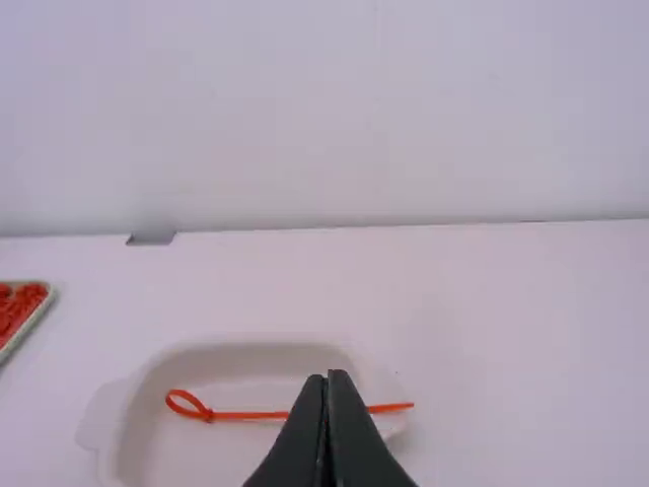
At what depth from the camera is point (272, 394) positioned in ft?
1.167

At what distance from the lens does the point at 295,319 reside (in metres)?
0.437

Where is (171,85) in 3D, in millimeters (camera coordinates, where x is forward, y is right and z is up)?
(500, -195, 206)

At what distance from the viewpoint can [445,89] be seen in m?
0.510

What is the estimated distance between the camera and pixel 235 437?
0.323 metres

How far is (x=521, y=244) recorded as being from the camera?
551 millimetres

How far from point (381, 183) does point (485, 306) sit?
228 millimetres

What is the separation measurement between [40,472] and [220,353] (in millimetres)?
157

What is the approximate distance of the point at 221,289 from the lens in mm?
480

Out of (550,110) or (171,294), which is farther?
(550,110)

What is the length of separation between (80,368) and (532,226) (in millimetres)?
604

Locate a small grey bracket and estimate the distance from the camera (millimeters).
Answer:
(150, 238), 590 millimeters

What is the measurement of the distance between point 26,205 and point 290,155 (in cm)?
40.2

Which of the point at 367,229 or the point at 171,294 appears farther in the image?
the point at 367,229

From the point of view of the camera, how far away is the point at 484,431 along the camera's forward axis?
1.068 feet

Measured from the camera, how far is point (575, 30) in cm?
47.4

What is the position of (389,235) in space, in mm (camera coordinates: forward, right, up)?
(574, 92, 18)

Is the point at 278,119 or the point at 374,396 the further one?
the point at 278,119

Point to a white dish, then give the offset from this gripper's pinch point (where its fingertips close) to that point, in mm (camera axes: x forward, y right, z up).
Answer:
(133, 407), offset (214, -151, -90)
